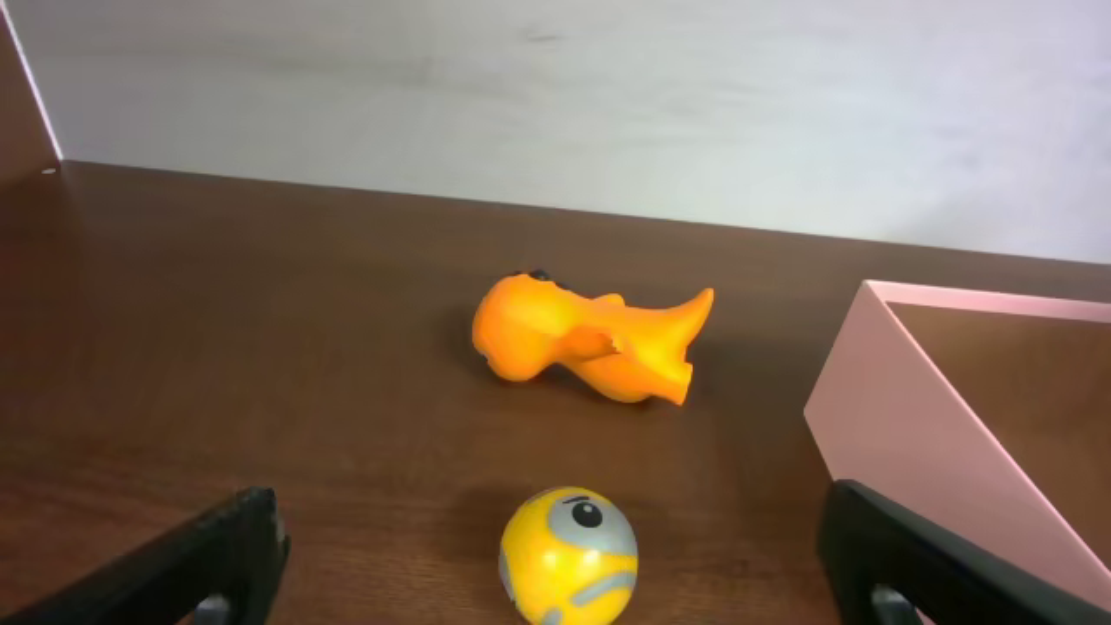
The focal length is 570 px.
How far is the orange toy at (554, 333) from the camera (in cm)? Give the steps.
Real size ≈ 12.8 cm
Edges: (474, 325), (687, 347)
Apparent size = √((687 − 474)² + (347 − 325)²) = 214 px
Depth = focal length × real size ÷ apparent size = 570 × 12.8 ÷ 214 = 34.1 cm
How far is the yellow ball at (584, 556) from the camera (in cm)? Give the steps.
Real size ≈ 5.5 cm
Edges: (500, 556), (636, 556)
Apparent size = 636 − 500 = 136 px
Depth = focal length × real size ÷ apparent size = 570 × 5.5 ÷ 136 = 23.1 cm
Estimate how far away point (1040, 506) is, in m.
0.192
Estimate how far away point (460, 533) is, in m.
0.272
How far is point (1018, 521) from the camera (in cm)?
20.0
